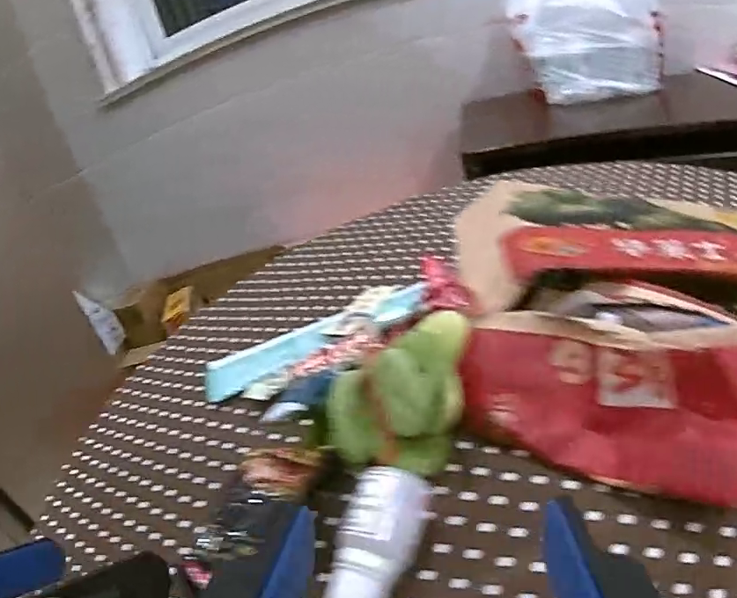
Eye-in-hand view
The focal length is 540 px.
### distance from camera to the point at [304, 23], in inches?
Depth: 41.4 inches.

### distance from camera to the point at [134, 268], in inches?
Depth: 57.3 inches.

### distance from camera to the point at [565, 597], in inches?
Depth: 3.3 inches.

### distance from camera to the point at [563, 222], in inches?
Depth: 9.1 inches.

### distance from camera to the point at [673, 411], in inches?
Depth: 5.7 inches.

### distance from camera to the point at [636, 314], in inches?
Depth: 6.5 inches.

